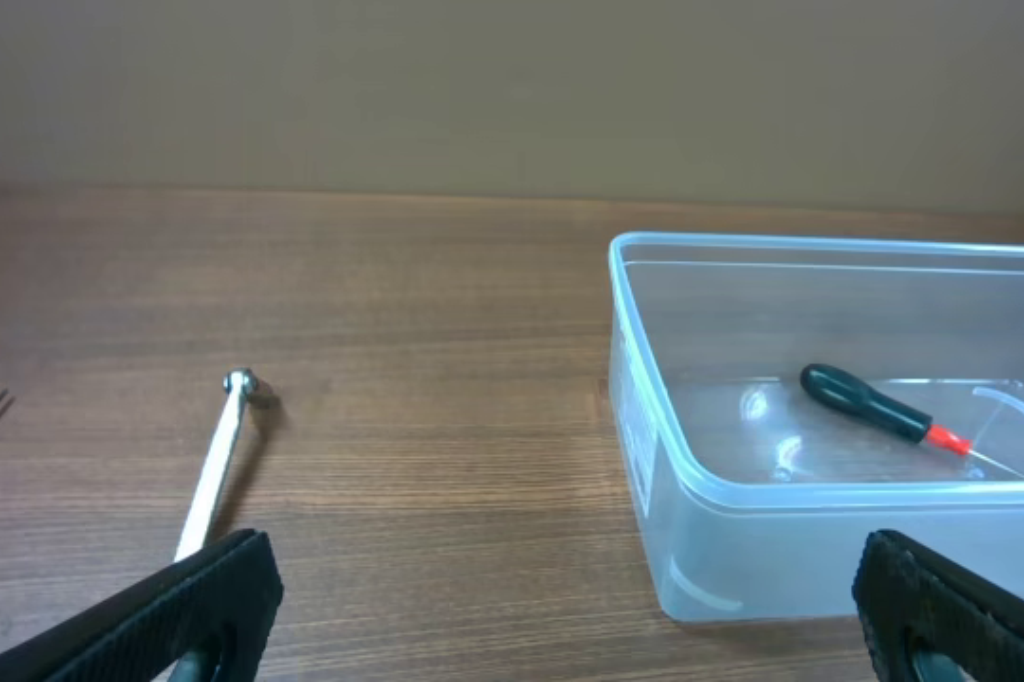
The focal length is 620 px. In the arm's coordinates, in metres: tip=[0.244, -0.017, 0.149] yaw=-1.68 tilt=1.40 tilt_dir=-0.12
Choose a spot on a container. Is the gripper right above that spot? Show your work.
Container: at (1015, 338)
Spot straight below the gripper: below the picture
Offset right in the picture ≈ 0.296 m
Offset up in the picture ≈ 0.266 m
Picture right, in the arm's axes = (cos(yaw), sin(yaw)) = (cos(-1.68), sin(-1.68)) = (-0.109, -0.994)
Picture up, in the arm's axes = (-sin(yaw), cos(yaw)) = (0.994, -0.109)
Move = offset right × picture right + offset up × picture up = 0.296 × (-0.109, -0.994) + 0.266 × (0.994, -0.109) = (0.232, -0.323) m
Target = tip + move = (0.244, -0.017) + (0.232, -0.323) = (0.476, -0.340) m
Length of the move = √(0.232² + (-0.323)²) = 0.398 m
Lined up (within 0.02 m)? 0.398 ≥ 0.02, so no
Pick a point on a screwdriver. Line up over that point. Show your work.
Screwdriver: at (833, 387)
Spot straight below the gripper: below the picture
Offset right in the picture ≈ 0.170 m
Offset up in the picture ≈ 0.230 m
Picture right, in the arm's axes = (cos(yaw), sin(yaw)) = (cos(-1.68), sin(-1.68)) = (-0.109, -0.994)
Picture up, in the arm's axes = (-sin(yaw), cos(yaw)) = (0.994, -0.109)
Move = offset right × picture right + offset up × picture up = 0.170 × (-0.109, -0.994) + 0.230 × (0.994, -0.109) = (0.210, -0.194) m
Target = tip + move = (0.244, -0.017) + (0.210, -0.194) = (0.454, -0.211) m
Length of the move = √(0.210² + (-0.194)²) = 0.286 m
Already lined up (within 0.02 m)? 0.286 ≥ 0.02, so no
